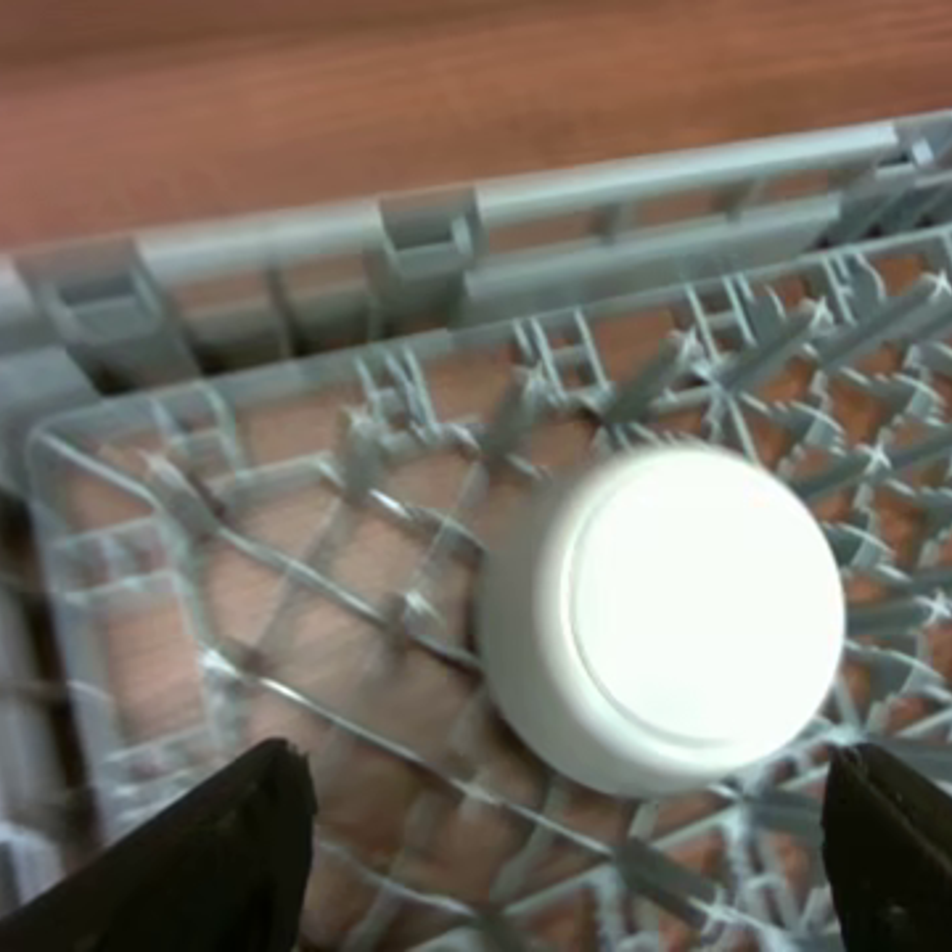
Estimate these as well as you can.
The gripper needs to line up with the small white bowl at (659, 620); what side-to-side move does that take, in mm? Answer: It's 25 mm right.
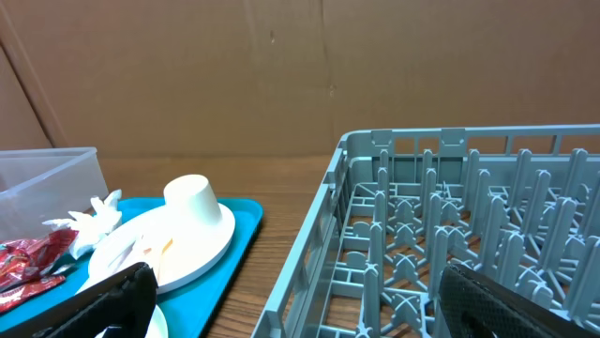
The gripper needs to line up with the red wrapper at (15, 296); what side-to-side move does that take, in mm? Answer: It's 334 mm left.
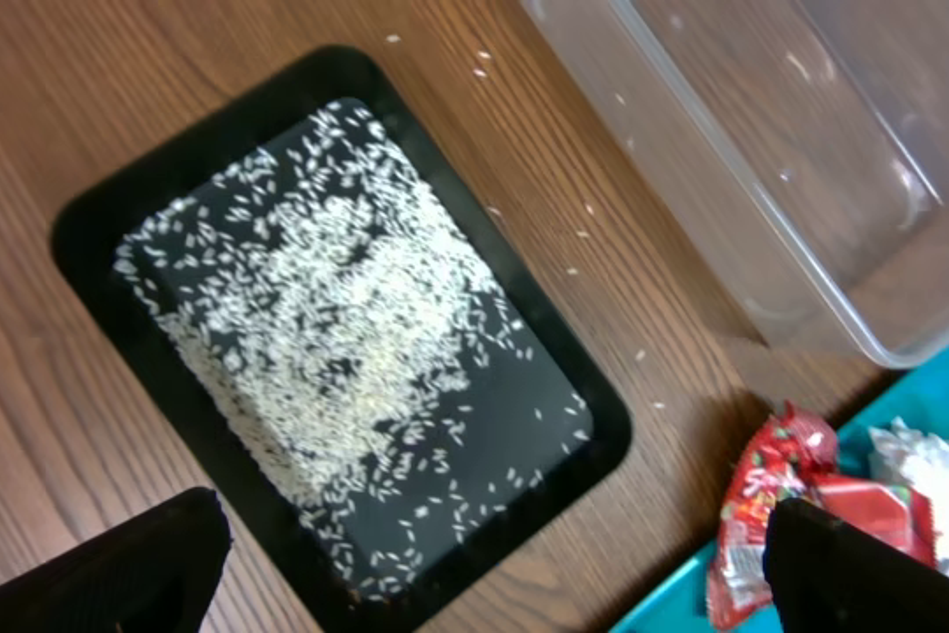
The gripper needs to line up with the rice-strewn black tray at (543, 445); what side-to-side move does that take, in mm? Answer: It's 27 mm right.
